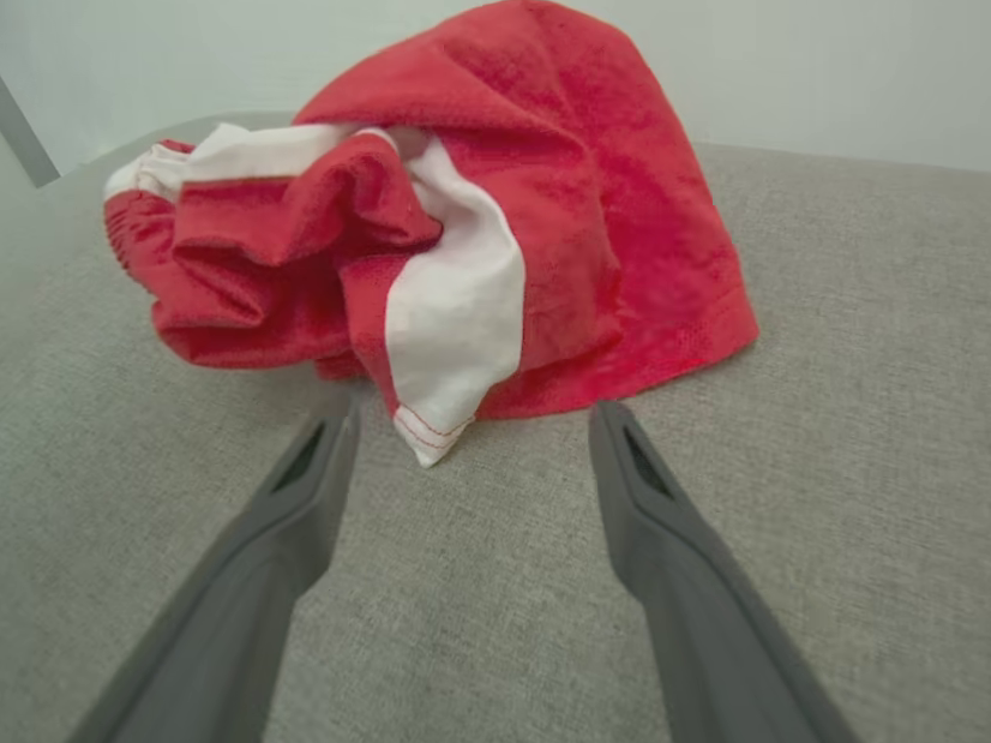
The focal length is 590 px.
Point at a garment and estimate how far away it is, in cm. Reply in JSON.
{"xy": [458, 241], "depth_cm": 16.3}
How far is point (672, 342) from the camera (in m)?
0.202
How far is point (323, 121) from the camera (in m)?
0.163
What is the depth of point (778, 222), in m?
0.272
